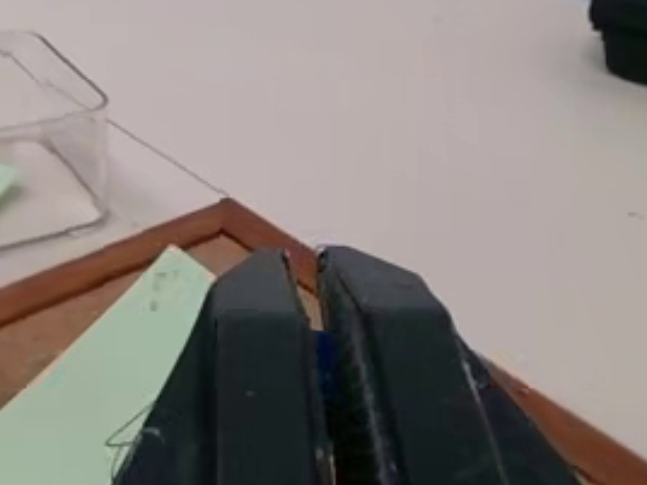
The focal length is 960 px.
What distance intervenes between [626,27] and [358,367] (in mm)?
510

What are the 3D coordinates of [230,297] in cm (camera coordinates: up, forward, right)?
(-0.4, 7.7, -0.8)

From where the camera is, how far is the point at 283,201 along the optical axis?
16.66 inches

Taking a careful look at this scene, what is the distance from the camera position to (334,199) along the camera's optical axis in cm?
42.9

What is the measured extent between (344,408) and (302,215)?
33.7 centimetres

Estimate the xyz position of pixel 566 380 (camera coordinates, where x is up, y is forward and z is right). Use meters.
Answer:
(-0.047, 0.340, 0.082)

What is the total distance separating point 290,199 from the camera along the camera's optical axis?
0.426m

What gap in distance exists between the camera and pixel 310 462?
0.212ft

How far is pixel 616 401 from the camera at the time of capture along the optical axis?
13.12 inches

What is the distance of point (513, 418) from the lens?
0.074 m

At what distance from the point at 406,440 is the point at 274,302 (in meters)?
0.016

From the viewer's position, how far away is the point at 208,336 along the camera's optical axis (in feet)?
0.240

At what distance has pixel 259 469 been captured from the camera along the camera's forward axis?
6.3cm

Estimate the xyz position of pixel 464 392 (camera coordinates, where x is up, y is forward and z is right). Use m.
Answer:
(-0.011, 0.074, 0.010)

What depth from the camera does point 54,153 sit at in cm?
40.9
